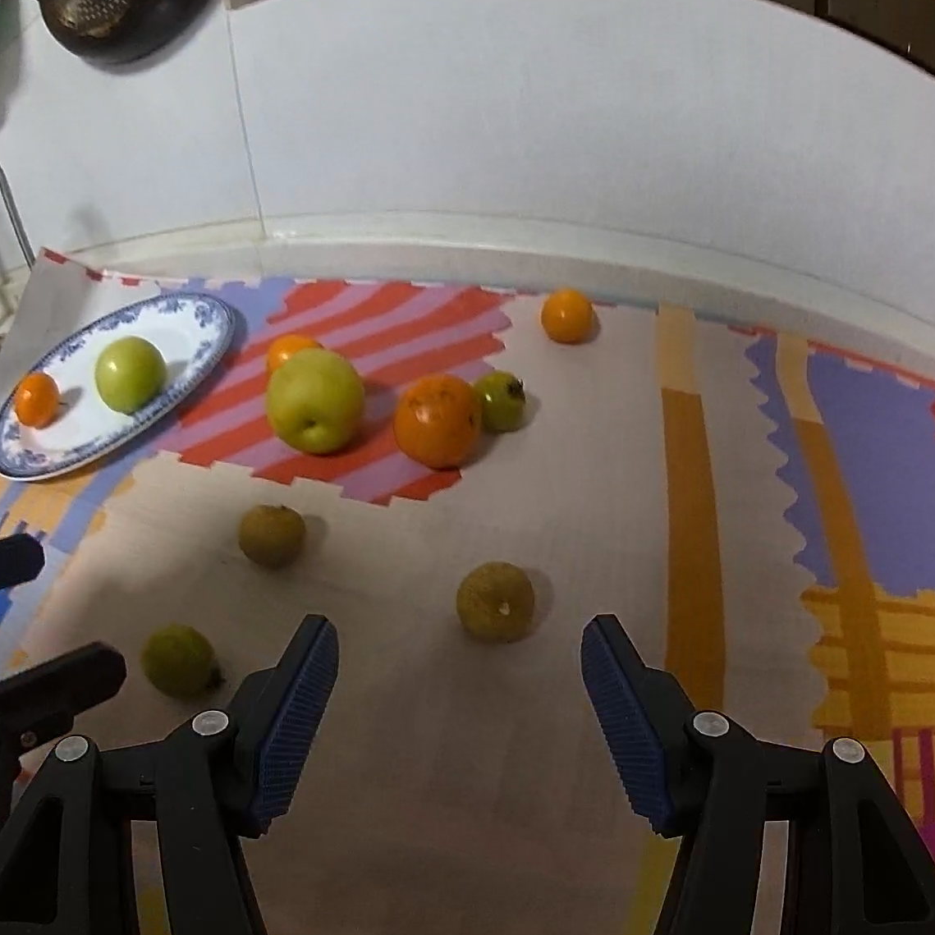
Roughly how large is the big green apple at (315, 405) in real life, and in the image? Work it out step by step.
Real size ≈ 5.1 cm
Edges: (315, 346), (315, 454)
Size in pixels = 454 − 346 = 108 px
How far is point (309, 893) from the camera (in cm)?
11.6
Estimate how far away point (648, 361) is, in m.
0.291
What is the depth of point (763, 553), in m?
0.197
